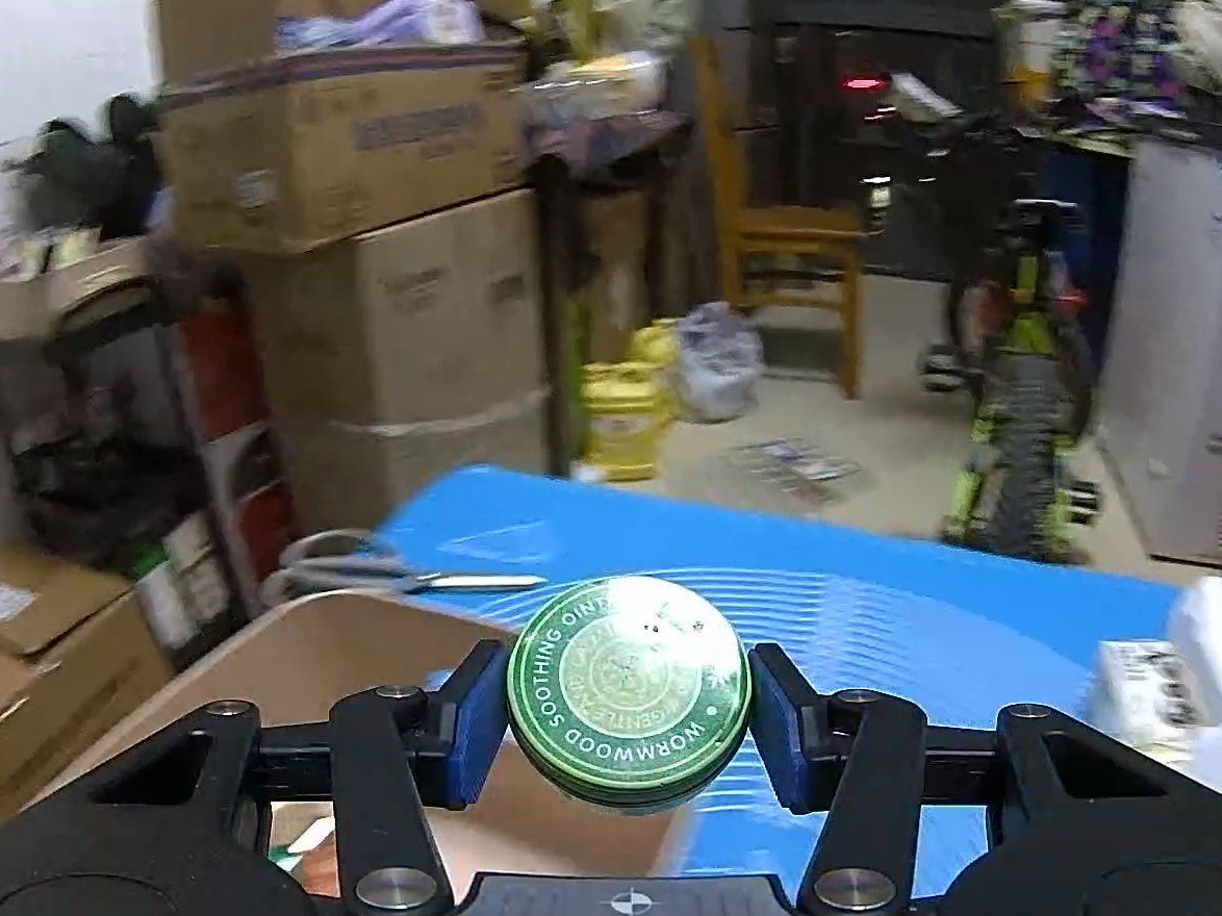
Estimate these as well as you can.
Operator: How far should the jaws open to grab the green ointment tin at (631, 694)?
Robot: Approximately 4 centimetres
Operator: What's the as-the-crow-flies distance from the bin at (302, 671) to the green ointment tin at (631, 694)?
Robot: Approximately 26 centimetres
